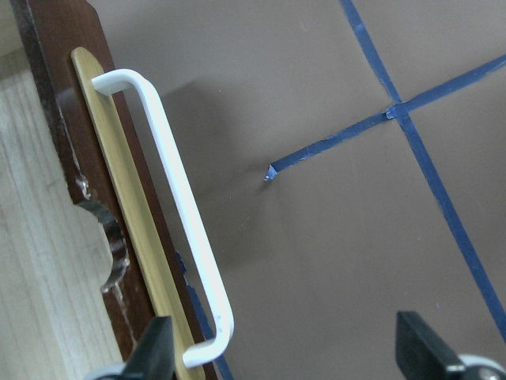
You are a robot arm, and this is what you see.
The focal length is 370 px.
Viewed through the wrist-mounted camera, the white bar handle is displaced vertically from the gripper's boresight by 11cm up.
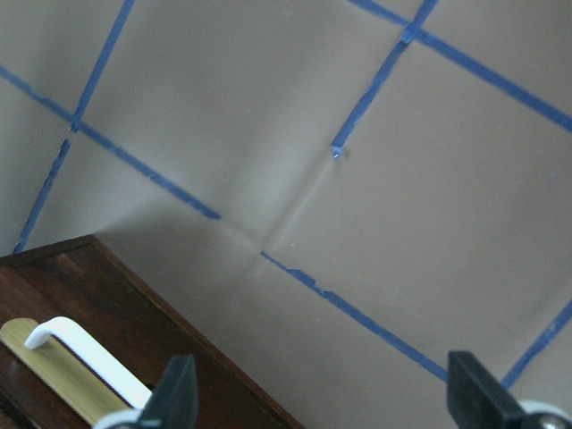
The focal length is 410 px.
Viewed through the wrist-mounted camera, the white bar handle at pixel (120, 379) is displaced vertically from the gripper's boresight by 6cm down.
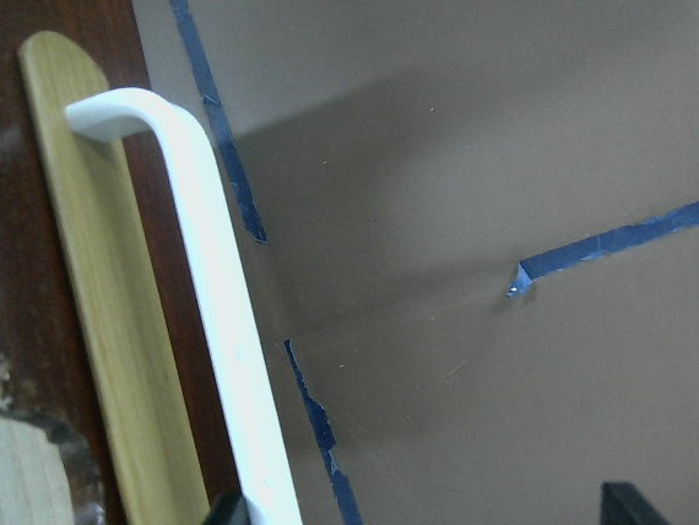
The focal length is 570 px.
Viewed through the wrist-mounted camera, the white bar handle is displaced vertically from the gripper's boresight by 11cm up.
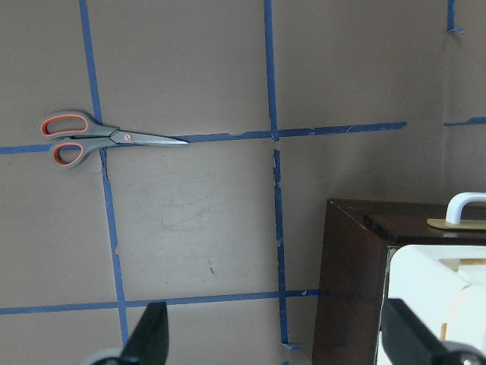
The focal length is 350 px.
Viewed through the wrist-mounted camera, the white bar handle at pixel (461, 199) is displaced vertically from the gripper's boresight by 2cm up.
